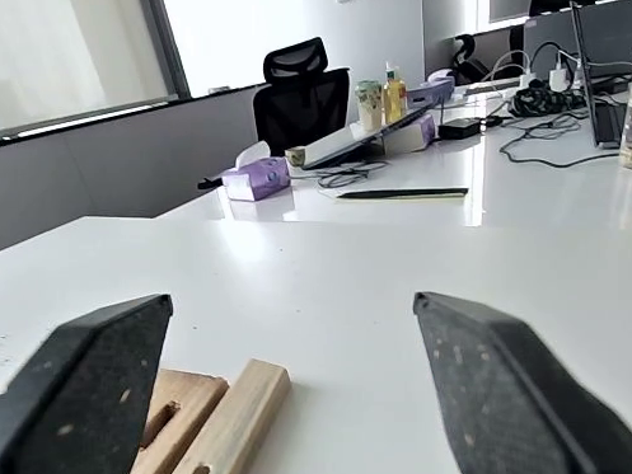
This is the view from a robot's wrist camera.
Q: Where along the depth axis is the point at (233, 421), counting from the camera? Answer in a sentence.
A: The depth at the point at (233, 421) is 9.3 inches.
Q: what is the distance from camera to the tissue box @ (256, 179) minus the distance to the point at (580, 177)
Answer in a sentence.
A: Along the depth axis, the tissue box @ (256, 179) lies beyond the point at (580, 177) by 8.4 inches.
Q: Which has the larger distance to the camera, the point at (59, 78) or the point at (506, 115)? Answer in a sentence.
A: Depth comparison of the point at (59, 78) and the point at (506, 115): the farther is the point at (59, 78).
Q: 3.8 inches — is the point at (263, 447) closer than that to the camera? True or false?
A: False
